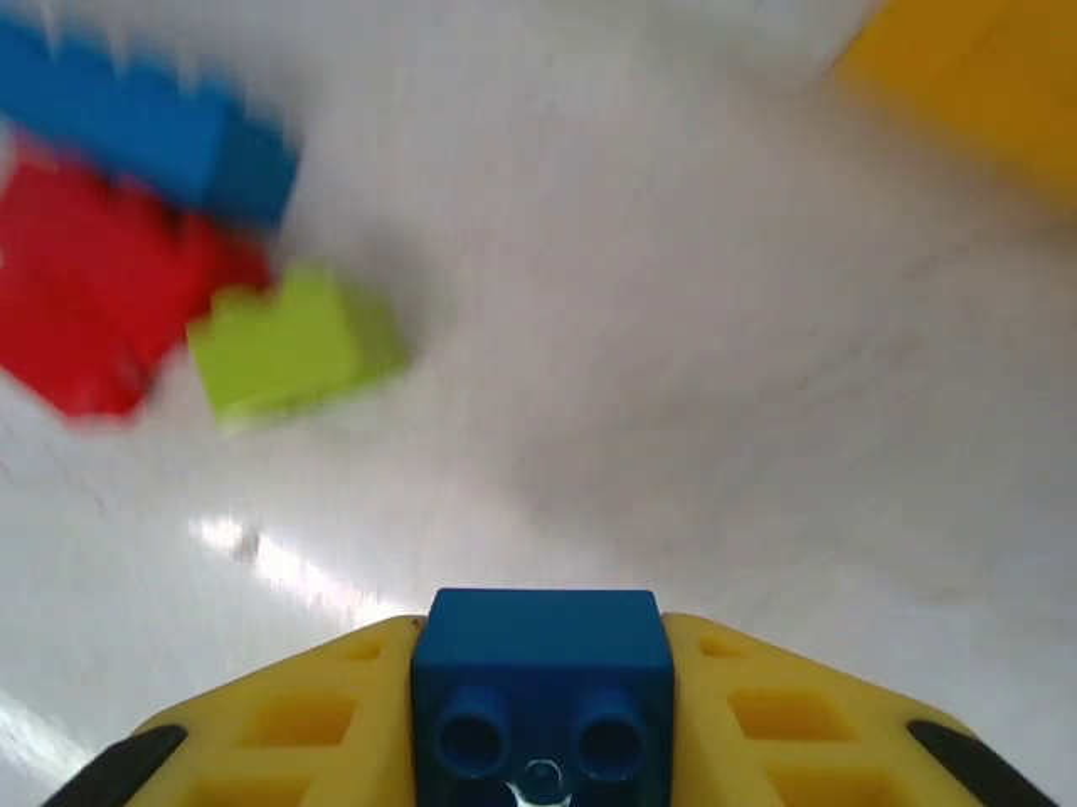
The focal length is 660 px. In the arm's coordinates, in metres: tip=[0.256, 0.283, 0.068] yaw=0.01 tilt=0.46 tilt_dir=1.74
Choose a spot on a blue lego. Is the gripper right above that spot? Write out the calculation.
Blue lego: pixel (539, 648)
Going straight down, the gripper lands at: (541, 654)
Gap right in the image ~ 0.001 m
Gap up in the image ~ 0.007 m
Image right, in the arm's axes = (cos(yaw), sin(yaw)) = (cos(0.01), sin(0.01)) = (1.000, 0.010)
Image up, in the arm's axes = (-sin(yaw), cos(yaw)) = (-0.010, 1.000)
Move = gap right * image right + gap up * image up = 0.001 * (1.000, 0.010) + 0.007 * (-0.010, 1.000) = (0.001, 0.007) m
New position = tip + move = (0.256, 0.283) + (0.001, 0.007) = (0.257, 0.290) m
Distance to move = sqrt(0.001**2 + 0.007**2) = 0.007 m
Lined up (within 0.02 m)? 0.007 < 0.02, so yes
